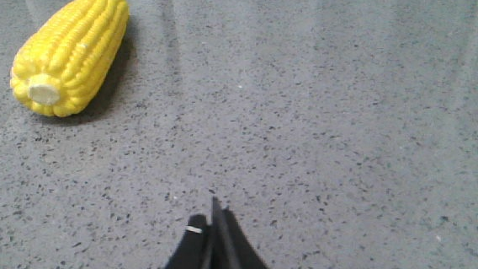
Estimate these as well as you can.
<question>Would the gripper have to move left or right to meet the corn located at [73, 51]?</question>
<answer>Left.</answer>
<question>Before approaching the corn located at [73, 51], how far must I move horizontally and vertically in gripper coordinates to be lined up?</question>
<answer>Left: 8.2 centimeters; up: 2.9 centimeters.</answer>
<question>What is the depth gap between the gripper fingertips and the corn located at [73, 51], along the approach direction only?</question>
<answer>14.6 centimeters.</answer>
